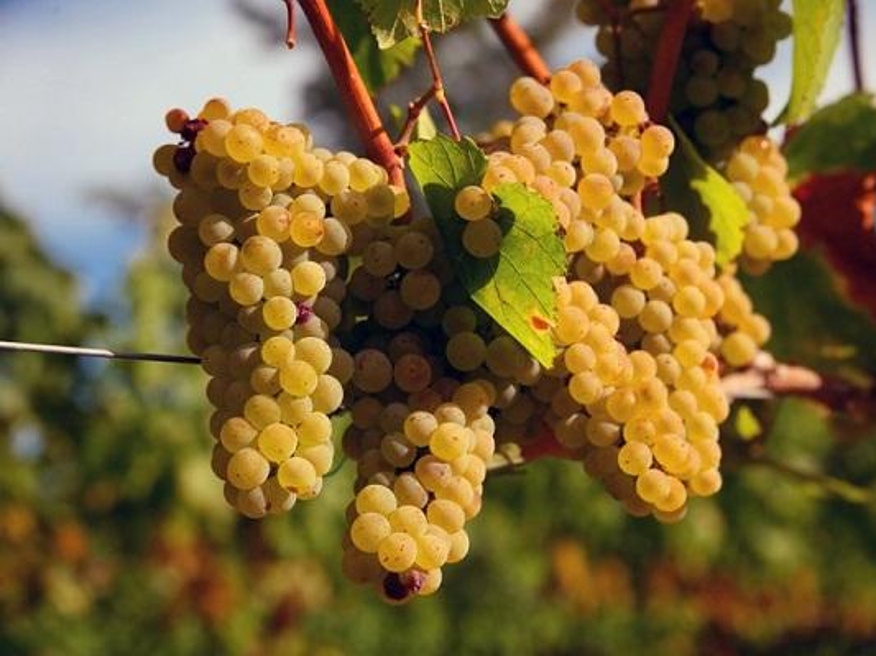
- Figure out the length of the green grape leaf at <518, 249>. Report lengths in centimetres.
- 7.9 centimetres
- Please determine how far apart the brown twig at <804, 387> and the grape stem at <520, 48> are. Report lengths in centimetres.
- 20.6 centimetres
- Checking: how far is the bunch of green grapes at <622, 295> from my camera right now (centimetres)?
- 64.3 centimetres
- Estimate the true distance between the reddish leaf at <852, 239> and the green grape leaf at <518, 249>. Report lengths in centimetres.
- 35.6 centimetres
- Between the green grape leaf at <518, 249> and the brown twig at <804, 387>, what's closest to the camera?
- the green grape leaf
